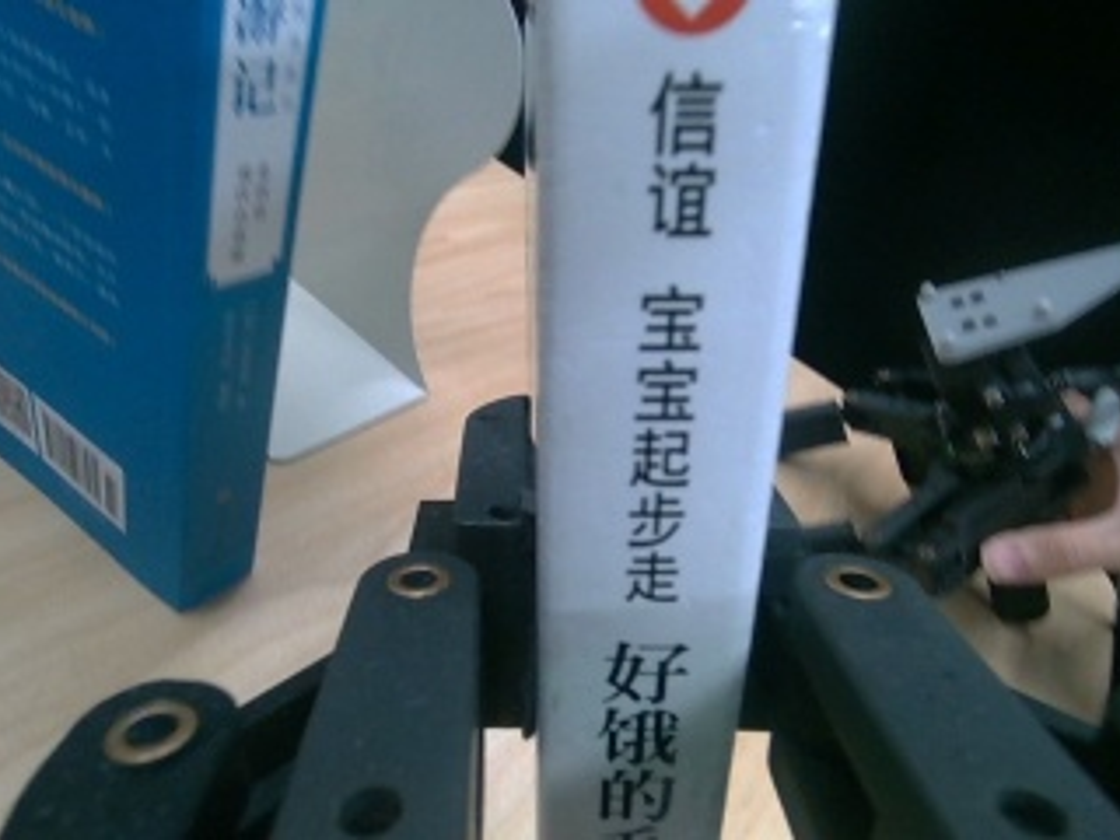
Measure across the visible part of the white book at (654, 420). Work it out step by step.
Actual span ~ 2.0 cm
Edge pixels: (537, 420), (778, 420)
Apparent span = 778 - 537 = 241 px
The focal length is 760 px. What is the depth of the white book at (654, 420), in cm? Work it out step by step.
Depth = focal length * actual span / apparent span = 760 * 2.0 / 241 = 6.3 cm
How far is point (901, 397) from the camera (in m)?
0.369
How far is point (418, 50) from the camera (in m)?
0.286
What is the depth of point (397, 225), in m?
0.323
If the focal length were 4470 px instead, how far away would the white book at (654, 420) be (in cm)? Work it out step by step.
Depth = focal length * actual span / apparent span = 4470 * 2.0 / 241 = 37.1 cm
